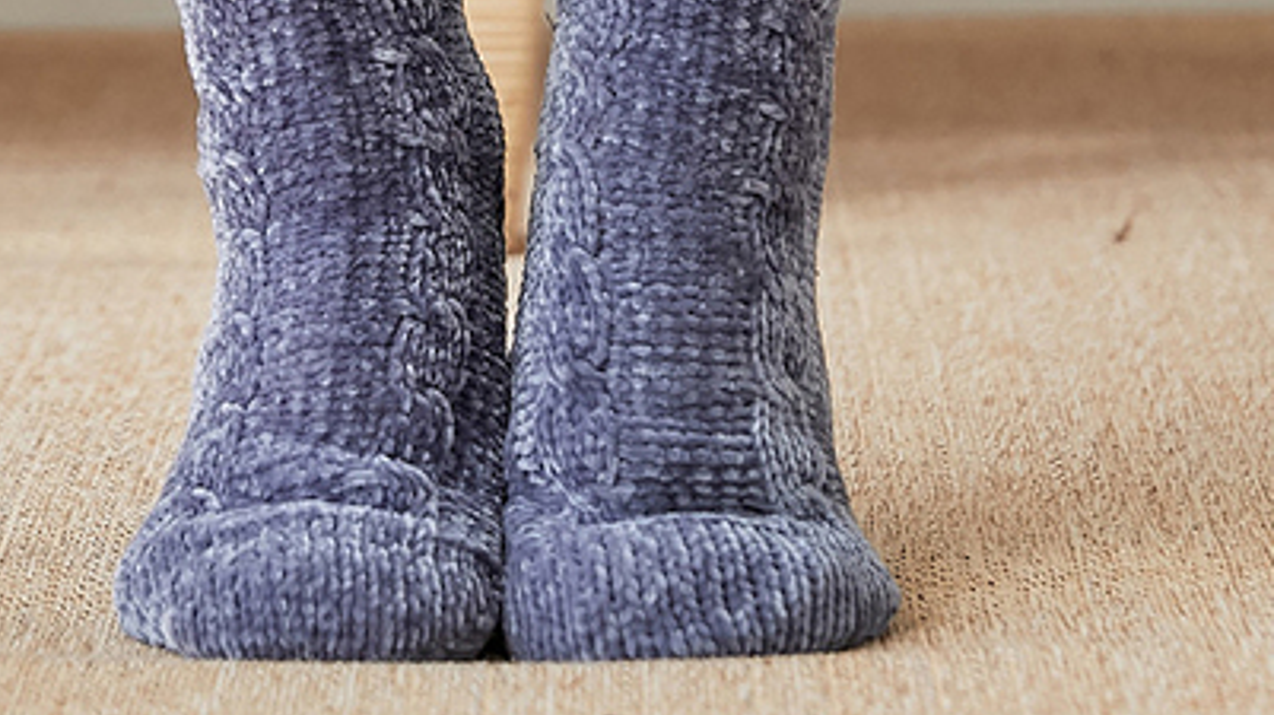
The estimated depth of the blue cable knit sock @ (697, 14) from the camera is 0.863 metres.
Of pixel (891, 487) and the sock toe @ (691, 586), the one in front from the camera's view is the sock toe @ (691, 586).
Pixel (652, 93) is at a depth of 0.866 metres.
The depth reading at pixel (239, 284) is 0.880 metres.
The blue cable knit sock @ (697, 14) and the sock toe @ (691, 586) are 0.145 metres apart.
